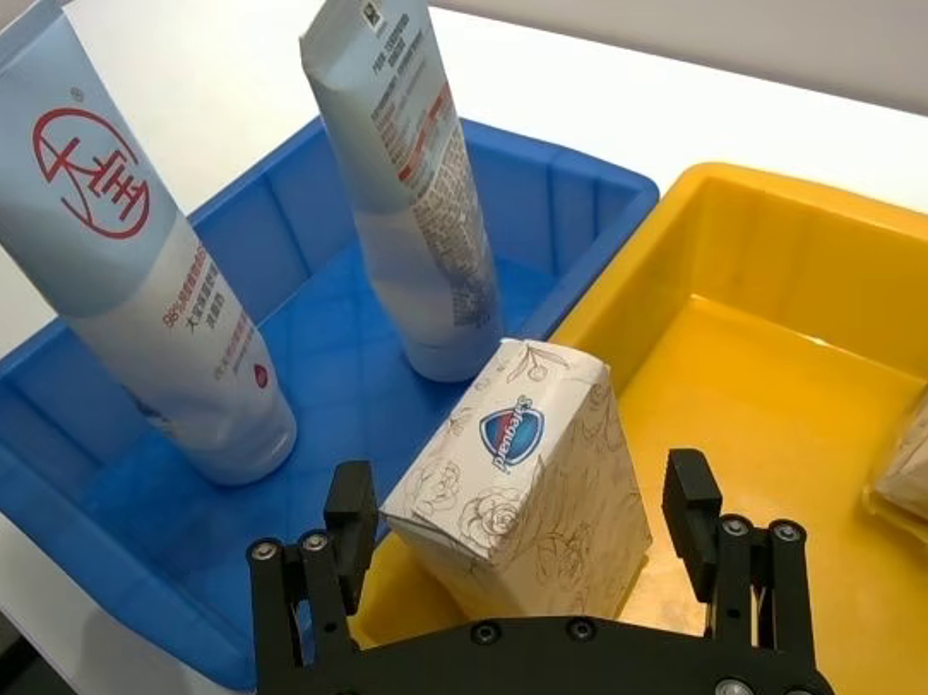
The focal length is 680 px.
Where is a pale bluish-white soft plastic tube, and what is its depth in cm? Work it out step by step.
Position in the image: (124, 259)
Edge pixels: (49, 302), (185, 219)
Apparent span = sqrt((185 - 49)^2 + (302 - 219)^2) = 159 px
Real span ≈ 4.9 cm
Depth = focal length * real span / apparent span = 680 * 4.9 / 159 = 21.0 cm
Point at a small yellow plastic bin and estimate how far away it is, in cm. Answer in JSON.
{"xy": [800, 223], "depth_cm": 25.6}
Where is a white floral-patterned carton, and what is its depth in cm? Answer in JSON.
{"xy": [526, 497], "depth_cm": 14.4}
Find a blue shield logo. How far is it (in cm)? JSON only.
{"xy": [516, 435], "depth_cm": 16.0}
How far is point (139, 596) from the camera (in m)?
0.192
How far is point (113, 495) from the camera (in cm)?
29.7
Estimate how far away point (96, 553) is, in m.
0.203
